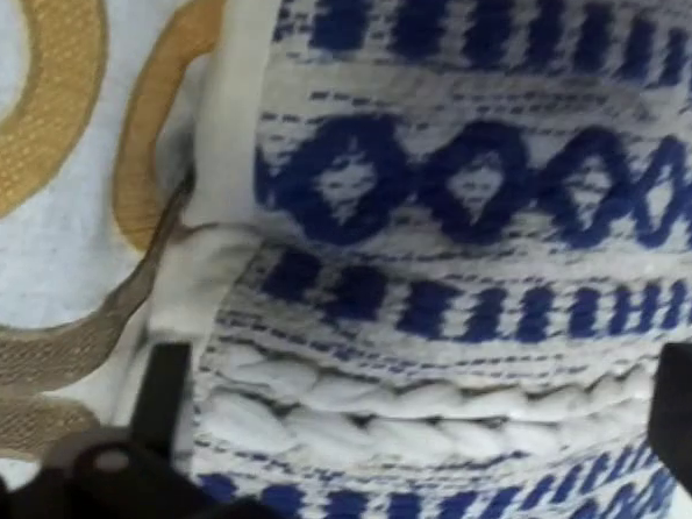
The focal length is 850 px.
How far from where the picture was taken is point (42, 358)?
0.767 ft

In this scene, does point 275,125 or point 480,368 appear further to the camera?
point 480,368

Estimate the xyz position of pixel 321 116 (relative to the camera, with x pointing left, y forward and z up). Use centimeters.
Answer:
(0.6, 21.1, 3.5)

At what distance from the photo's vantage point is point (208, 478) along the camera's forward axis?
23.8cm

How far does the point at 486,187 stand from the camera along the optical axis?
0.235 meters

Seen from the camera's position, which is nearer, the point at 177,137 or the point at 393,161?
the point at 393,161

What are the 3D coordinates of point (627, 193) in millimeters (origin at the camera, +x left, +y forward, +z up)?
(-85, 272, 20)

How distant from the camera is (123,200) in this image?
0.769 ft

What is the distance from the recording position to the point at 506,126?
0.233 meters

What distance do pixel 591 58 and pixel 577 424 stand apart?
0.119 metres

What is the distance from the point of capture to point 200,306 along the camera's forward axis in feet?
0.778

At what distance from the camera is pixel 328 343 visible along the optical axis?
231 millimetres

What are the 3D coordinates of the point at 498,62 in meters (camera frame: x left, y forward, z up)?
(-0.038, 0.224, 0.050)

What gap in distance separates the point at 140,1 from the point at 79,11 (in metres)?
0.017

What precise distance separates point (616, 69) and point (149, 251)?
146mm

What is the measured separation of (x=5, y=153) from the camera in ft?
0.645

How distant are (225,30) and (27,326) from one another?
95mm

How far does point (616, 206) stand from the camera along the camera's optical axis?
26.9 centimetres

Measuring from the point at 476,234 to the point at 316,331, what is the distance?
5.1 centimetres

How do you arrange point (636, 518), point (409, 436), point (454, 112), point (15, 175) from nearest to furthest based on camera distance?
point (15, 175), point (454, 112), point (409, 436), point (636, 518)

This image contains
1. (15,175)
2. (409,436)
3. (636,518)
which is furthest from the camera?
(636,518)

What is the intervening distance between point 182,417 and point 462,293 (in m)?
0.122

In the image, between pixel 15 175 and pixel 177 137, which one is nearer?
pixel 15 175
